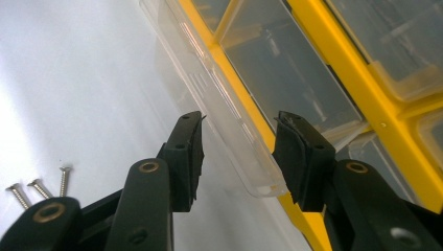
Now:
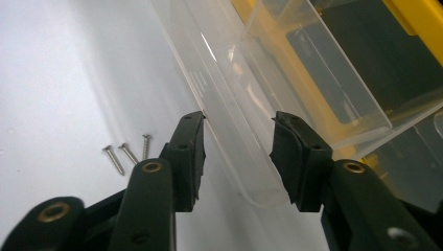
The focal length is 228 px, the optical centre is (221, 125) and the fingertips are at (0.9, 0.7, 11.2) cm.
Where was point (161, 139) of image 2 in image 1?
[84, 170]
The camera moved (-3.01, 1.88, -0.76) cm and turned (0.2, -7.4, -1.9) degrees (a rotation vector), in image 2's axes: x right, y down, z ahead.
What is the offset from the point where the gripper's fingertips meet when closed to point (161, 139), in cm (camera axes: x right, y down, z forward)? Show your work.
In image 1: (84, 170)
Lens distortion: small
With the camera's turn undone = (84, 170) rotated by (-0.2, 7.4, 1.9) degrees = (120, 164)
Parallax in x = 120 - 161 = -41 px
Pixels from centre = 120 - 221 = -101 px
Depth = (focal length × move right - pixels from centre × move ahead) / parallax = (228 × (-3.01) - (-101) × (-0.76)) / (-41) = (-686.28 - 76.76) / (-41) = -763.04 / (-41) = 18.6 cm
Right of the camera = (x - centre x) × depth / focal length = (161 - 221) × 18.6 / 228 = -4.9 cm
Down from the camera = (y - centre y) × depth / focal length = (139 - 125) × 18.6 / 228 = 1.1 cm
Offset = (right, down, depth) - fingertips = (-4.9, 1.1, 18.6) - (0.9, 0.7, 11.2) = (-5.8, 0.4, 7.4) cm
Between the fingers? no
